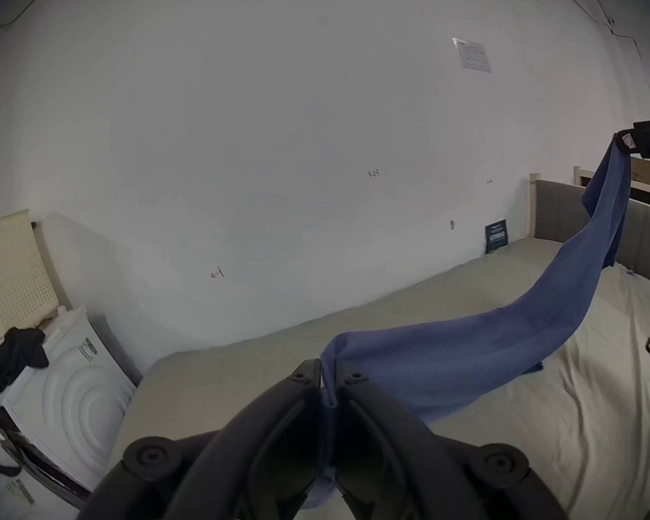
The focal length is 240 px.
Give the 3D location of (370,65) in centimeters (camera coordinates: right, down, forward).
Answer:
(16.1, -71.3, 68.5)

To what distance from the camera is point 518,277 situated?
2.457ft

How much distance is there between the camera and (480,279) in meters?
0.832

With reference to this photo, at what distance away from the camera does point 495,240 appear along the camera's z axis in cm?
104.7

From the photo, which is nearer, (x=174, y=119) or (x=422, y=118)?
(x=174, y=119)

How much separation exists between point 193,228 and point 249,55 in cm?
63.4

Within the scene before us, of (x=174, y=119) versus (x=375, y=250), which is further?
(x=375, y=250)

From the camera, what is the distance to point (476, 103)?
801 mm

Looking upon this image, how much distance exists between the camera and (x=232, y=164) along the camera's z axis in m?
0.717

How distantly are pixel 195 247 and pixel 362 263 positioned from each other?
2.037 ft

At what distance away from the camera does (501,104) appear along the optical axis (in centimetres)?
82.1

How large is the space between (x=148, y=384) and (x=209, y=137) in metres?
0.899

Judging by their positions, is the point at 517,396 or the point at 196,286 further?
the point at 196,286

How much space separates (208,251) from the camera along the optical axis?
2.590ft

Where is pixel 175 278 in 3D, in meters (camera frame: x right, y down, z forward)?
(-0.560, 0.066, 0.790)

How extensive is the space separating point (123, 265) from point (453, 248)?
1399mm

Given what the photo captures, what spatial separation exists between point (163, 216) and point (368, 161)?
29.70 inches

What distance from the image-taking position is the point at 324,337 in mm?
778

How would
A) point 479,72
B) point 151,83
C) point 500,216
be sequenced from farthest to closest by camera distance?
point 500,216
point 479,72
point 151,83

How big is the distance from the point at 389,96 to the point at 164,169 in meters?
0.839

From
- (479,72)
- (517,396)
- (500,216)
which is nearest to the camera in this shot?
(517,396)

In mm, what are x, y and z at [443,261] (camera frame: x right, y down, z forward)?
(538, 8, 1007)

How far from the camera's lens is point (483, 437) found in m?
0.323
